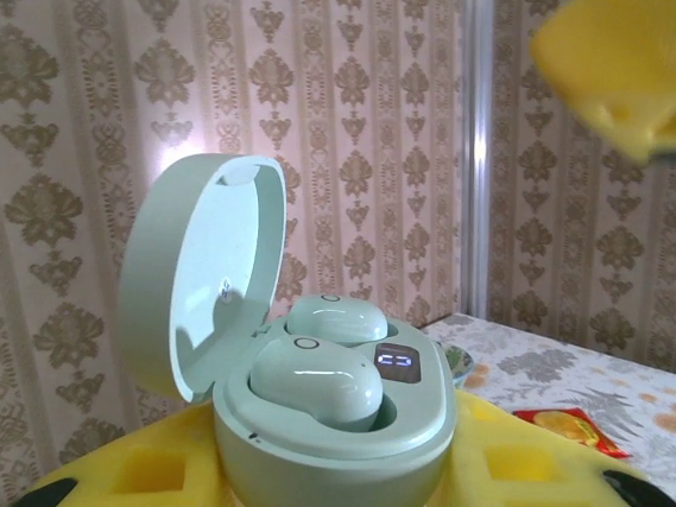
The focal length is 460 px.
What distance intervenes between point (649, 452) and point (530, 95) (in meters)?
0.57

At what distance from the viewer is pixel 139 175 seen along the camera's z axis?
20.17 inches

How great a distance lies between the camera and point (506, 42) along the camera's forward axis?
80.8 cm

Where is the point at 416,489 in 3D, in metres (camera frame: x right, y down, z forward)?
(0.011, 0.033, 0.064)

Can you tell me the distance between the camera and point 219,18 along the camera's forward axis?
545 mm

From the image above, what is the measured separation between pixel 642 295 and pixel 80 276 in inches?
30.87

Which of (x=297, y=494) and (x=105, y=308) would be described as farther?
(x=105, y=308)

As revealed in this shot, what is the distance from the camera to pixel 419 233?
2.762 ft

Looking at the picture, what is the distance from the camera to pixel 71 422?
500 millimetres

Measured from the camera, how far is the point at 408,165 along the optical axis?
0.79 metres

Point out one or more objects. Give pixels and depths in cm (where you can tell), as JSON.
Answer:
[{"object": "lid", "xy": [201, 277]}, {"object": "charging case", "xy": [338, 442], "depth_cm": 5.9}, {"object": "small display", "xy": [397, 362], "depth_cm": 8.3}]

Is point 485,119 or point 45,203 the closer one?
point 45,203

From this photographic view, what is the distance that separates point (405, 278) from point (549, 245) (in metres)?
0.26

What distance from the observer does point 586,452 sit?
0.221 ft

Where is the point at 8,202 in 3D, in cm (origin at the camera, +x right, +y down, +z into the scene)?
(-31.8, -4.9, 43.6)

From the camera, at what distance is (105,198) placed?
0.49 meters

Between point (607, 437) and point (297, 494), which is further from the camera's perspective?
point (607, 437)
